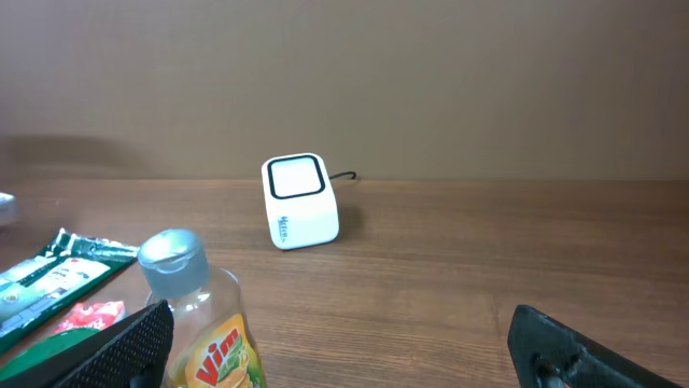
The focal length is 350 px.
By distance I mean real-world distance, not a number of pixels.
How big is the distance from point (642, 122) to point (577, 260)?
11.11 inches

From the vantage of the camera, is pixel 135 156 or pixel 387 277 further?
pixel 135 156

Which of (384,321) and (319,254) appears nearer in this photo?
(384,321)

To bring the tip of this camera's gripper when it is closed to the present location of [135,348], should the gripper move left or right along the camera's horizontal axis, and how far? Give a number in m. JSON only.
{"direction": "left", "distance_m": 0.046}

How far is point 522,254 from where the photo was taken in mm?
407

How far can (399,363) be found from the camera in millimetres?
290

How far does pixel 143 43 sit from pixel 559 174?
742 millimetres

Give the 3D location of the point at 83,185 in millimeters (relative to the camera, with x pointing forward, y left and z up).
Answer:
(723, 538, 15)

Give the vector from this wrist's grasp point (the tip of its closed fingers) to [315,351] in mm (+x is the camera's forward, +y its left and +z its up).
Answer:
(214, 22, -106)

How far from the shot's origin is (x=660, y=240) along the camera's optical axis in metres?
0.410

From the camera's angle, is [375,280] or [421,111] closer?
[375,280]

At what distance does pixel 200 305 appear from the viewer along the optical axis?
0.185 meters

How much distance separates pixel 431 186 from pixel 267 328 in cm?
36.3

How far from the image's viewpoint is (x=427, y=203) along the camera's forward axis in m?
0.537

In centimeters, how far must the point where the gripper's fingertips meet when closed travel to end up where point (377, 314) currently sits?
26.5

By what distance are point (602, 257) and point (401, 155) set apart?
32.1 cm

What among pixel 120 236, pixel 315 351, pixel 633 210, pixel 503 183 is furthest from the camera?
pixel 503 183

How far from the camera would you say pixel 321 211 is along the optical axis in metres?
0.444

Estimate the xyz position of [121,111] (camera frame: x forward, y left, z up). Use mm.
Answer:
(679, 431, 160)

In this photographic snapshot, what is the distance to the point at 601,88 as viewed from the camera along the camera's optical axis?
1.647 feet

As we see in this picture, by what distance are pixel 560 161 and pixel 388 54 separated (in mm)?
326

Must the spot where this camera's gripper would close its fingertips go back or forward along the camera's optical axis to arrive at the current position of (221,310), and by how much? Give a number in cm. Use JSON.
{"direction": "forward", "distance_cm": 9.7}

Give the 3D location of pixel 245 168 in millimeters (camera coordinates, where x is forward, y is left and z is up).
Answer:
(683, 185, 48)

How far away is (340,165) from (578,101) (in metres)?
0.386

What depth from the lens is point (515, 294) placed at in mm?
351

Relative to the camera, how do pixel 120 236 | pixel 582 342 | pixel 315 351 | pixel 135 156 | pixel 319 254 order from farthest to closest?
pixel 135 156 > pixel 120 236 > pixel 319 254 > pixel 315 351 > pixel 582 342

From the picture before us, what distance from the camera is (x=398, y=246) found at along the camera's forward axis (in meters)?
0.443
